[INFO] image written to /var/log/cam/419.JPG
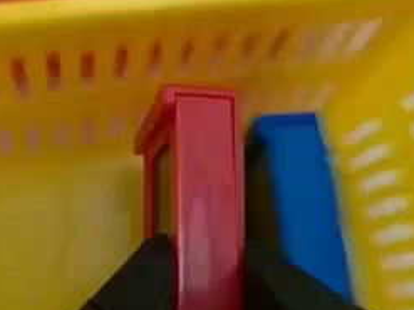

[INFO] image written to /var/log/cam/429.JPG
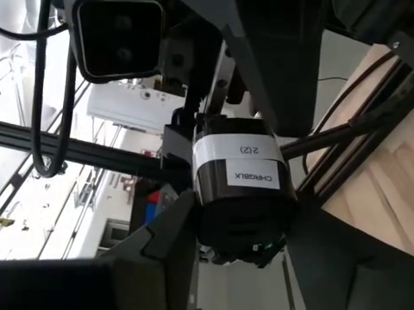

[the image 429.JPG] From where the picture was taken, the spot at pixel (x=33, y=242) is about 382 cm away.
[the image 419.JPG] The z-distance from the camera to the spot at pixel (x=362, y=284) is 15 cm.
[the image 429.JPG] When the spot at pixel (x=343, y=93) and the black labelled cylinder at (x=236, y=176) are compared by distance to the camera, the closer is the black labelled cylinder at (x=236, y=176).
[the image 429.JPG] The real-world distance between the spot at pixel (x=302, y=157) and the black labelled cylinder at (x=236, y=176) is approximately 59 cm.
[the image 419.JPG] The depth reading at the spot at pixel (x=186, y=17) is 11 cm.
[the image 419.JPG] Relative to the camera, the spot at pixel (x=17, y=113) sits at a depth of 12 cm.
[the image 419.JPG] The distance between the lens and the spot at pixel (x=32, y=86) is 11 cm.
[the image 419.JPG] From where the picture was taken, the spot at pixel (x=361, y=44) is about 13 cm away.
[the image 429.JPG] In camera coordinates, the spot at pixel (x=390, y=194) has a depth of 40 cm.
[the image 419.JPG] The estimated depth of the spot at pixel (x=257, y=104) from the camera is 14 cm.
